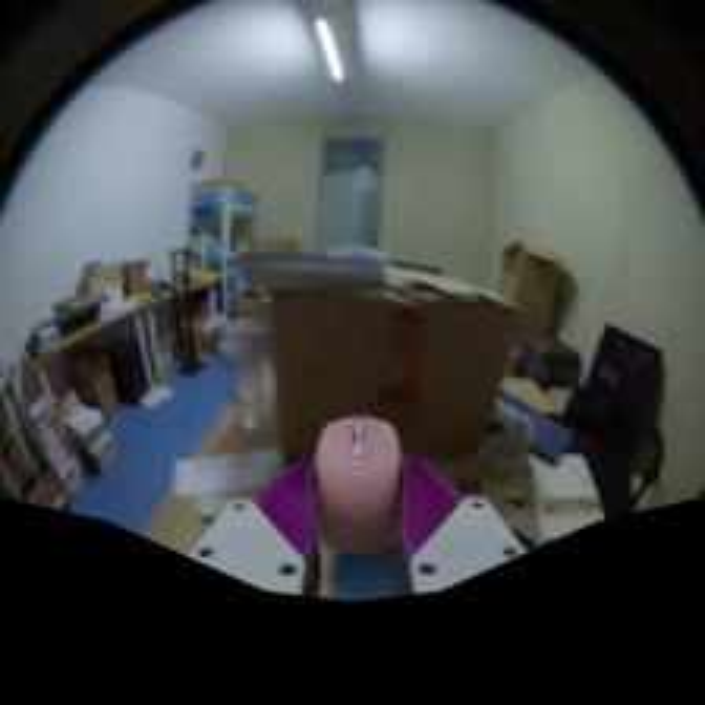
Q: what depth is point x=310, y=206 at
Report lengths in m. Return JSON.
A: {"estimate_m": 3.32}
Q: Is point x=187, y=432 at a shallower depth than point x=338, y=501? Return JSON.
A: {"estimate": false}
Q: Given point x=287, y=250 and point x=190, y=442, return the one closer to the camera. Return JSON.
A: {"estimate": "point x=190, y=442"}
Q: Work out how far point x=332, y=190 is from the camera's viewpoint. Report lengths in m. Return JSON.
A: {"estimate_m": 3.23}
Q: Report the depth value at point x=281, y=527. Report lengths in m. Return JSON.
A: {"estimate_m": 0.08}
